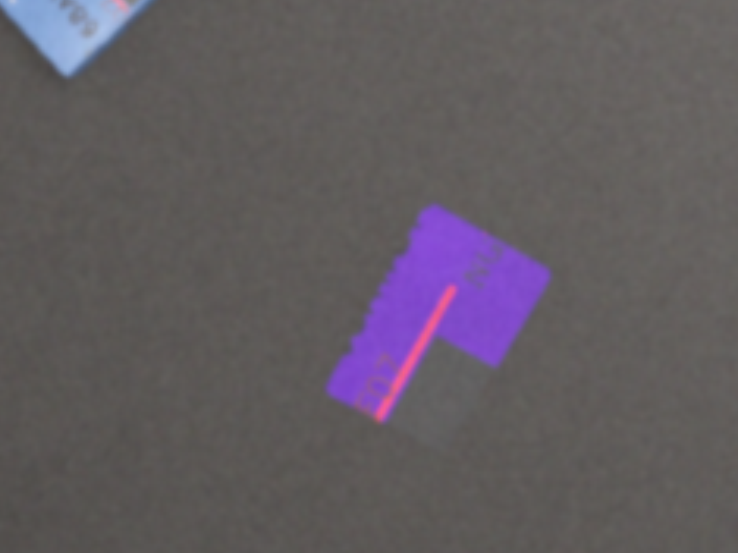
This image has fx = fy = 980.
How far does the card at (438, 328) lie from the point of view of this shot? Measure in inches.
14.9
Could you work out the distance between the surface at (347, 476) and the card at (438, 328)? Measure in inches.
2.9
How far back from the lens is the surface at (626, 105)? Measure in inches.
13.9
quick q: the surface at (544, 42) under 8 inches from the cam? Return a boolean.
False
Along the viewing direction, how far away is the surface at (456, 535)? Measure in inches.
15.7
